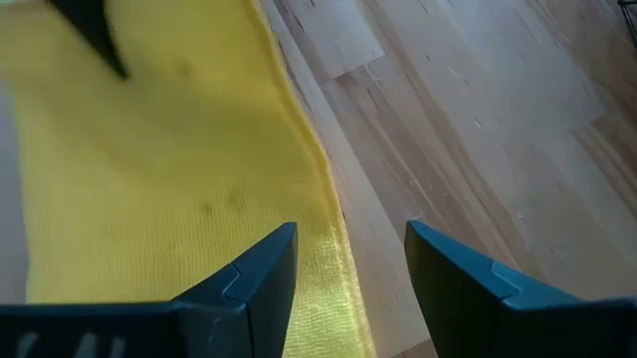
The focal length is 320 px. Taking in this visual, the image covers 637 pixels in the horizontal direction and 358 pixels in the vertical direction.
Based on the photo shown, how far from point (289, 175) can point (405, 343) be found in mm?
97

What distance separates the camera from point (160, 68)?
0.191m

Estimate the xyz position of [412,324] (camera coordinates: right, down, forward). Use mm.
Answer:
(42, 66, 147)

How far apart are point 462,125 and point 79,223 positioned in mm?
214

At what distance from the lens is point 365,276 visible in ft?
0.509

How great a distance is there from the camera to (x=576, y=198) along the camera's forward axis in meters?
0.154

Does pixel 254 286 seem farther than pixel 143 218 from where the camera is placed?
No

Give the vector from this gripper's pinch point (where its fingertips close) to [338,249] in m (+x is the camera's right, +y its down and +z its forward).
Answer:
(-0.002, 0.015, 0.046)

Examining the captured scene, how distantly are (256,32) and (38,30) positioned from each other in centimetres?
14.8

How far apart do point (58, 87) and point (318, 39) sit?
0.163 m

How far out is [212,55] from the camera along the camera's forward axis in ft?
0.627

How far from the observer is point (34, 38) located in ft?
0.683

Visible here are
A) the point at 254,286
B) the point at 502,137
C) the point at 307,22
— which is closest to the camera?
the point at 254,286

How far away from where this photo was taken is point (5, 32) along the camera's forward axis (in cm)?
21.0

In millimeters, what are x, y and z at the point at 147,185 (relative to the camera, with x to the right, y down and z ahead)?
(-96, 3, 177)

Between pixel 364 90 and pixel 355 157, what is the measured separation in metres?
0.040

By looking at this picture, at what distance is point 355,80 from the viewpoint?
18.5 cm

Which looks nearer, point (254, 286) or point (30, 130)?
point (254, 286)

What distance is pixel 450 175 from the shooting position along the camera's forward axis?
16.4 cm

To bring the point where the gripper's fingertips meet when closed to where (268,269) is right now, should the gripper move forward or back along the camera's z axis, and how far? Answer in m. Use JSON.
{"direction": "back", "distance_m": 0.039}

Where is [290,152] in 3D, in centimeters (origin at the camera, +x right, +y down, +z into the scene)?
(-1.7, -1.5, 17.2)

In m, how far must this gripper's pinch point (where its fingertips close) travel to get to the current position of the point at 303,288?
0.057

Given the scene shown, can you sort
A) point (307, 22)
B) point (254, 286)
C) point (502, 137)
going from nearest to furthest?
point (254, 286), point (502, 137), point (307, 22)

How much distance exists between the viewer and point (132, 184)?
178 mm

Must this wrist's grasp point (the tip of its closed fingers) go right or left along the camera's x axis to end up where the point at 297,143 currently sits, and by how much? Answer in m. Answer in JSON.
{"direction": "left", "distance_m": 0.023}
